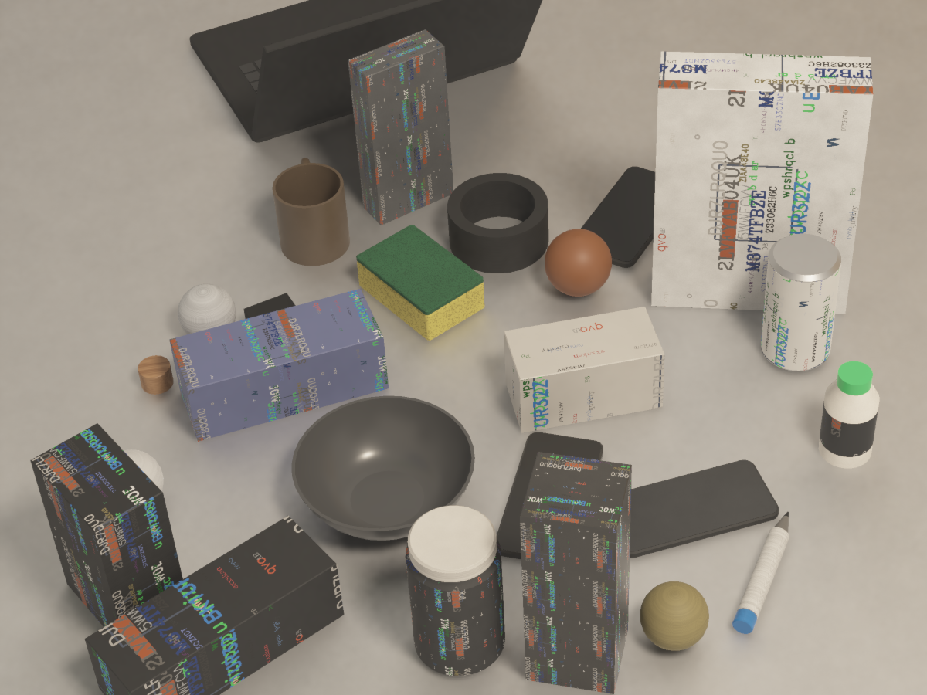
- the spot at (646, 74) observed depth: 2.16 metres
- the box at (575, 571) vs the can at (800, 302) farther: The can
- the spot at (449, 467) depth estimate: 1.72 metres
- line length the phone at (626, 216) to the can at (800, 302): 0.28 metres
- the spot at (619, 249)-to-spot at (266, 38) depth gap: 0.29 metres
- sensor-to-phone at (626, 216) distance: 1.97 metres
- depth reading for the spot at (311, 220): 1.91 metres
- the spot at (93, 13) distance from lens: 2.31 metres
